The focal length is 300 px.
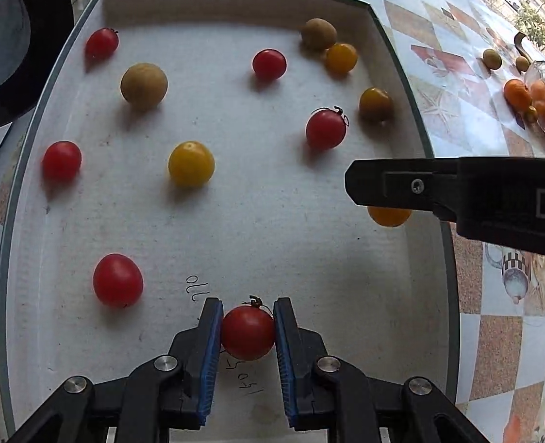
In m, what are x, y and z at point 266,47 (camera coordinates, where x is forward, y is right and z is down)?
(0.185, -0.002, -0.122)

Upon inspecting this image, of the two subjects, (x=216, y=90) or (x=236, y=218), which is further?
(x=216, y=90)

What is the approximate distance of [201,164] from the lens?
133mm

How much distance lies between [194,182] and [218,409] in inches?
4.23

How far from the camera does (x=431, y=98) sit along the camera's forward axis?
21.3 cm

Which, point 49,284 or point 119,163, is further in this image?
point 119,163

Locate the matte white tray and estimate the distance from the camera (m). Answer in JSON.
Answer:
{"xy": [294, 237], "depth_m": 0.148}

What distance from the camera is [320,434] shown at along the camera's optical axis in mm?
121

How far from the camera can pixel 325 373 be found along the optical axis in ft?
0.246

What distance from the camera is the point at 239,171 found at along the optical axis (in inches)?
5.99

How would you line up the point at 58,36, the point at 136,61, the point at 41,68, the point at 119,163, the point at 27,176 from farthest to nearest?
the point at 41,68 > the point at 58,36 > the point at 136,61 > the point at 119,163 > the point at 27,176

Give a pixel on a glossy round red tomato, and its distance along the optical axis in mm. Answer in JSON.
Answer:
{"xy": [246, 331], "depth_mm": 110}

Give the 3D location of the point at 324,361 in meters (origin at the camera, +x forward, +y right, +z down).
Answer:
(0.080, 0.016, 0.040)

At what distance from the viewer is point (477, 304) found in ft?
0.550

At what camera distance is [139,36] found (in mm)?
169

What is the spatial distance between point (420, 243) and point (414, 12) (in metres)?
0.294

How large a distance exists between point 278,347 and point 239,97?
0.137 metres

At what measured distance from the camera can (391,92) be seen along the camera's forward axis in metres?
0.177

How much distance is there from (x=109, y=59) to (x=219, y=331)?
0.185m
